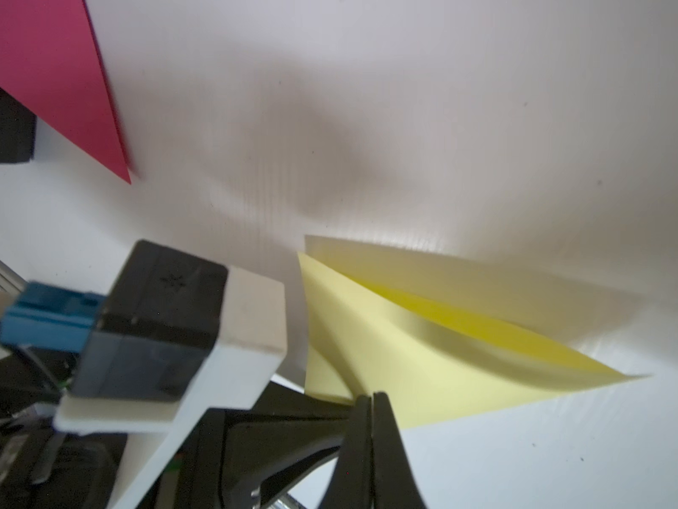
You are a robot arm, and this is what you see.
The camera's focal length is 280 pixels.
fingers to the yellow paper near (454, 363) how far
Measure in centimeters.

5.2

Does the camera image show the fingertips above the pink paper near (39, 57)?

no

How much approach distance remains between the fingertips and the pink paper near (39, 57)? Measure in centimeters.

15.7

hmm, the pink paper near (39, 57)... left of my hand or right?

left

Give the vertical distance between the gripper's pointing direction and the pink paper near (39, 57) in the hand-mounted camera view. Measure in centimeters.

11.0 up

